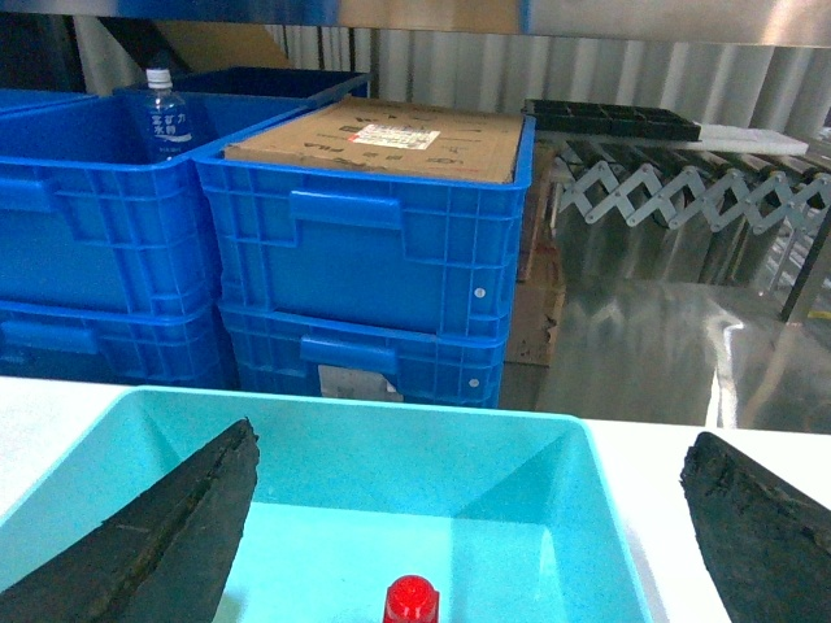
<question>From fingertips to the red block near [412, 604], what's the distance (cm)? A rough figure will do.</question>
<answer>around 23 centimetres</answer>
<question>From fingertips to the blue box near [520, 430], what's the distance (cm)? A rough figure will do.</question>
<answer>around 26 centimetres</answer>
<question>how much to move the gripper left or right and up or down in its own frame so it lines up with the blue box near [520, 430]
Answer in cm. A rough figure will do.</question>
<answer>right by 5 centimetres, down by 17 centimetres</answer>
